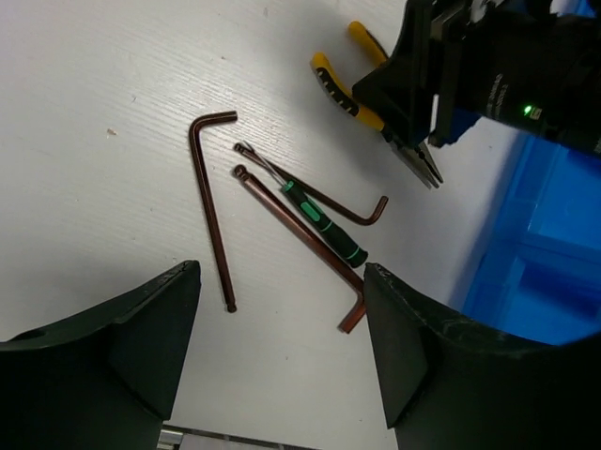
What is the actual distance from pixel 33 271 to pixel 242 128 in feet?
0.61

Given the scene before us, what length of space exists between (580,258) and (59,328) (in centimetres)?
36.7

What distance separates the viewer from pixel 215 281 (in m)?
0.30

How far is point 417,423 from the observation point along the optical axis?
0.08 metres

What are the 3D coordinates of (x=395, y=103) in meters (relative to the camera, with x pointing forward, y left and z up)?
(0.262, -0.073, 0.089)

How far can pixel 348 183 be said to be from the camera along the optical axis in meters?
0.33

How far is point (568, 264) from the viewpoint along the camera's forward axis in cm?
30.9

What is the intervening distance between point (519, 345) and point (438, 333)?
0.049ft

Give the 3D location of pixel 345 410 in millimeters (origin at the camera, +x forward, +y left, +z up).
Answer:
(357, -50, -177)

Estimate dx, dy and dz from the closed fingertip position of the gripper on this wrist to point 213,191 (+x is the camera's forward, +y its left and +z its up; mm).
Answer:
(146, 59, 46)

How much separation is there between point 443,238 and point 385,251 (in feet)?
0.22

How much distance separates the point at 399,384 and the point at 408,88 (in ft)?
0.68

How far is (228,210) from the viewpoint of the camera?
301 mm

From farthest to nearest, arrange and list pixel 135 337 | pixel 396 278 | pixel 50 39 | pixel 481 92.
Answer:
pixel 50 39
pixel 481 92
pixel 396 278
pixel 135 337

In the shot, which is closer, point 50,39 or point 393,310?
point 393,310

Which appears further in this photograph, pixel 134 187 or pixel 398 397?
pixel 134 187

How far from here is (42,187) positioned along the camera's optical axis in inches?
10.20

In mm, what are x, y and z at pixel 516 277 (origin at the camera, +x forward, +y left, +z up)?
(335, -204, -45)

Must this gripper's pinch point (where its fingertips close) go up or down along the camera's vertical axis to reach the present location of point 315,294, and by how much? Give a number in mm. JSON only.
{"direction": "down", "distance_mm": 43}

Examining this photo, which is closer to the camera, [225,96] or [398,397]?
[398,397]

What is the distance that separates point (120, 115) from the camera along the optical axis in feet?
0.88

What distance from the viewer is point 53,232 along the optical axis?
0.866 feet

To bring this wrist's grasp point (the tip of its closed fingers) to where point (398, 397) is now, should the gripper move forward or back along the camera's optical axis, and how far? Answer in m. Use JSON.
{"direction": "back", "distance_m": 0.052}

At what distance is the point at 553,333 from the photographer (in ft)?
1.43

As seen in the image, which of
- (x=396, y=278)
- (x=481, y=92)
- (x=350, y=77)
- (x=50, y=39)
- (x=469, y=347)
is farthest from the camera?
(x=350, y=77)

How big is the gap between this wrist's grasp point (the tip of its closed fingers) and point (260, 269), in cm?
16.8

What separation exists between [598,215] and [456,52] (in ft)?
1.25
